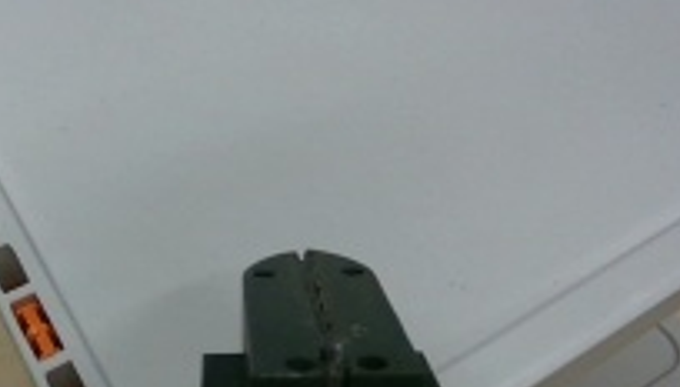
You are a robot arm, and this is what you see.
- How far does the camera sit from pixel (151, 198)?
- 11.5 cm
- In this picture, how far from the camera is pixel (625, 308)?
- 10.1 cm
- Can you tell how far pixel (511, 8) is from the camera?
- 16.8 cm
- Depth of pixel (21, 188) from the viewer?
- 11.5 cm
